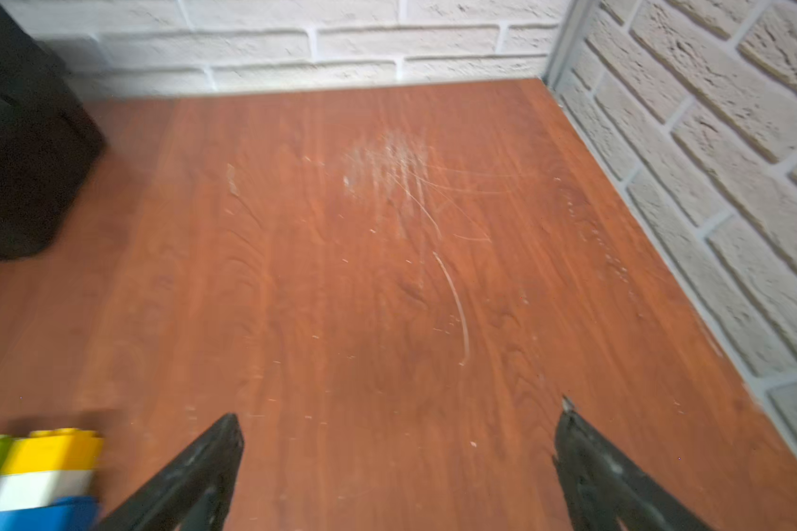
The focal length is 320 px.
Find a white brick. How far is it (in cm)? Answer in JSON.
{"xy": [222, 11], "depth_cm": 43.7}
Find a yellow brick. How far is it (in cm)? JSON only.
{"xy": [61, 449], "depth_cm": 22.9}
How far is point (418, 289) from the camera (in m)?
0.329
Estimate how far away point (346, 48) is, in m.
0.494
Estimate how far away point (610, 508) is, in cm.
7.0
